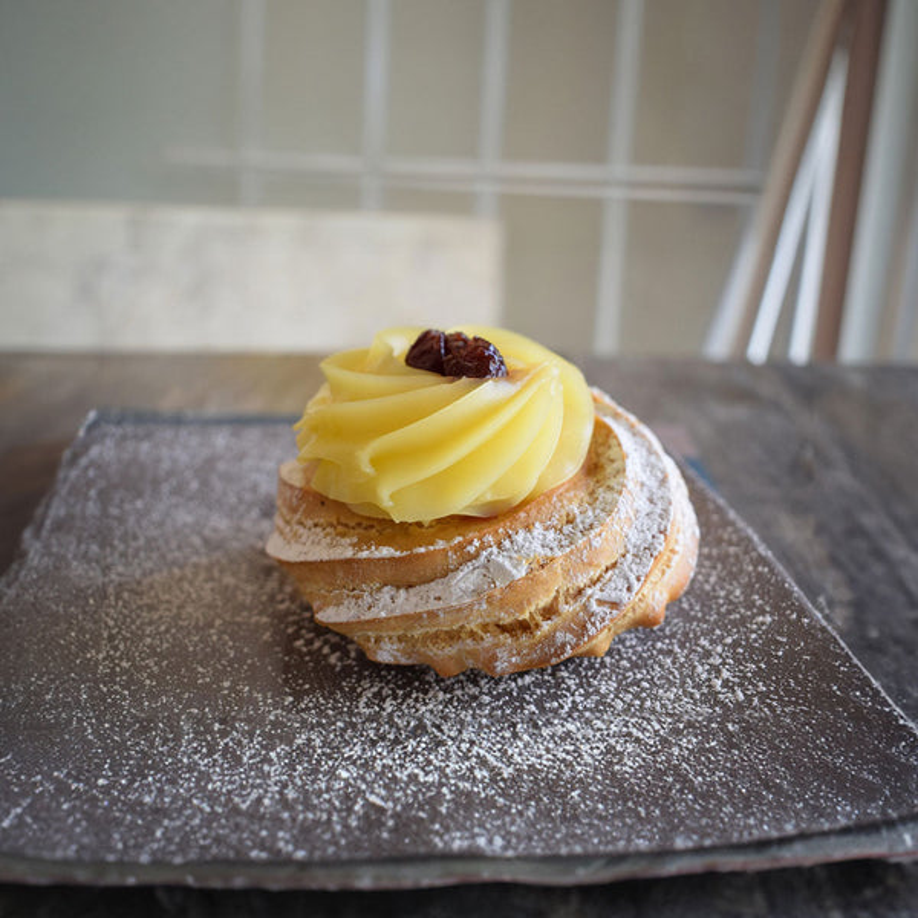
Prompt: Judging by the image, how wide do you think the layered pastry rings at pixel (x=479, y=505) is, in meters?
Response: 0.089 meters

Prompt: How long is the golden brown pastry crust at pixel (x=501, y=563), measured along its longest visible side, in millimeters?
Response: 84 millimeters

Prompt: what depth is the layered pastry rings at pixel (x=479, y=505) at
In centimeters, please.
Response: 31.4 centimeters

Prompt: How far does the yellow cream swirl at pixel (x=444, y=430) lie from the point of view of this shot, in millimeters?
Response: 311 millimeters

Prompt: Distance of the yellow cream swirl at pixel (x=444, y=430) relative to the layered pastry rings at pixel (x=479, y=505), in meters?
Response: 0.018 meters

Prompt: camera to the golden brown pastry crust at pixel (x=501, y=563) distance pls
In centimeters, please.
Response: 30.6 centimeters

